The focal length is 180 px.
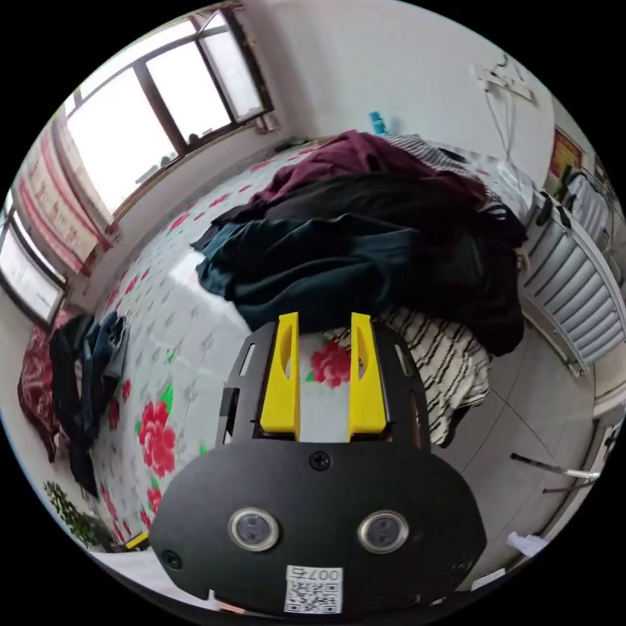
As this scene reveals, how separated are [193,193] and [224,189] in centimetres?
49.5

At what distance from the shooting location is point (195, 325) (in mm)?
441

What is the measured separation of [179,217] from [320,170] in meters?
1.42

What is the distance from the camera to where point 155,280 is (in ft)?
2.24

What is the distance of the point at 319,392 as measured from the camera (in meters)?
0.29

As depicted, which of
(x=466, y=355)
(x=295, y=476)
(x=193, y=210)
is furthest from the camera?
(x=193, y=210)

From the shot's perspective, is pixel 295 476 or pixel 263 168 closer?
pixel 295 476

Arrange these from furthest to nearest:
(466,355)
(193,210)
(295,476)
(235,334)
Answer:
(193,210), (235,334), (466,355), (295,476)

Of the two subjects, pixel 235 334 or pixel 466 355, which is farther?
pixel 235 334

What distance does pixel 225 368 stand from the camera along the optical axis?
351mm

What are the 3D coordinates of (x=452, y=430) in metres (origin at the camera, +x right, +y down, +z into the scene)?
(0.213, 0.169, 0.201)

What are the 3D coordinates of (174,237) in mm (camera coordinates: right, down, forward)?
(-879, -520, 891)

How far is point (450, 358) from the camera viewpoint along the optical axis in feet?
0.75

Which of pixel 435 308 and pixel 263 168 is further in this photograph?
pixel 263 168

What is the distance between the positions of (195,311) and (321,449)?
55.0 cm

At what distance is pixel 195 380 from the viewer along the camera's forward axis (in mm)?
356

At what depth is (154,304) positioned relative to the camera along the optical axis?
576 millimetres

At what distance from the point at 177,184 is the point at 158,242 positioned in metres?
0.72

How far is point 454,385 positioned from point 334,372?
0.19m

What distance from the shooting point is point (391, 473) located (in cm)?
3.9

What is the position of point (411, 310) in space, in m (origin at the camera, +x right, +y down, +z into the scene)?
(0.169, -0.017, 0.288)

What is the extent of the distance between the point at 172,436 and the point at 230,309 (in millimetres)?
349

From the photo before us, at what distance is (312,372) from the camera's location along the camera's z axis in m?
0.31
